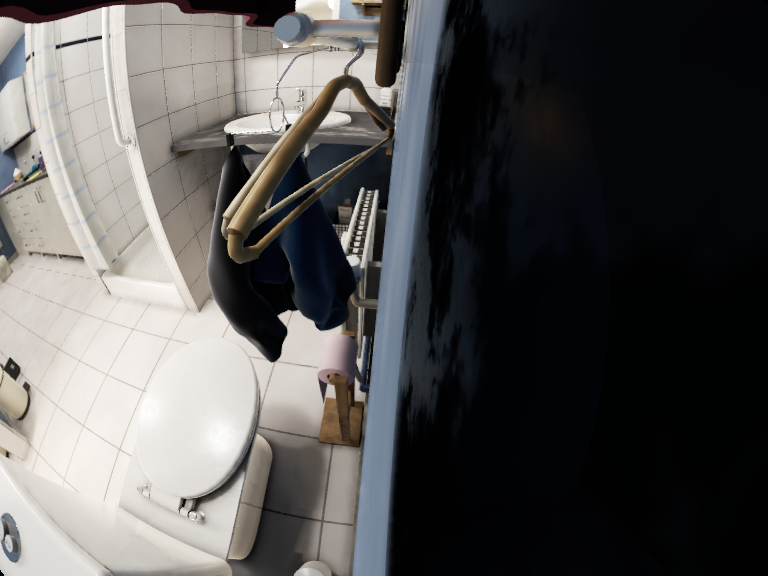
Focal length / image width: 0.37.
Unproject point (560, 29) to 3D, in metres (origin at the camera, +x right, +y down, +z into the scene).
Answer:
(0.112, -0.164, 0.104)

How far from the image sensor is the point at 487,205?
0.854 feet

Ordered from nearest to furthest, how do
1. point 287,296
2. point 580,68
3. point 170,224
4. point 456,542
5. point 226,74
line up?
point 580,68, point 456,542, point 287,296, point 170,224, point 226,74

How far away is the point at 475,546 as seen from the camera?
15.6 centimetres

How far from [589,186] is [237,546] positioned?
104.8cm

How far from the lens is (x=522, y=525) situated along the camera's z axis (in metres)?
0.114

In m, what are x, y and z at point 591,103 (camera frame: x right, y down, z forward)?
(0.105, -0.094, 0.097)

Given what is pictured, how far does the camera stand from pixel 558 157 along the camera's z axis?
0.135 metres

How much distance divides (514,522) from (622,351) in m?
0.127

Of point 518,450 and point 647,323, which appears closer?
point 647,323

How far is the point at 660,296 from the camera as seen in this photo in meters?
0.067

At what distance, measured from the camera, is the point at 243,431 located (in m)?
0.542

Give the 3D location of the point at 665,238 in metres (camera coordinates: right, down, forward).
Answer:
(0.098, -0.017, 0.065)

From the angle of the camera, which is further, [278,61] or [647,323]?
[278,61]

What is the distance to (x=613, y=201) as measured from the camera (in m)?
0.093

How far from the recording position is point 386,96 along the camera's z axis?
117.8 centimetres

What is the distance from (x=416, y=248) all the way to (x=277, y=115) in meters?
0.985

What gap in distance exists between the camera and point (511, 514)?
0.424 feet

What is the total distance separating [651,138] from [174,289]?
5.287 ft

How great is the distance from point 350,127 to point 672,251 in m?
1.126

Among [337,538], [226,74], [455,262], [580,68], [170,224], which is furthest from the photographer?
[226,74]

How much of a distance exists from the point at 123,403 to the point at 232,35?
1.907 m
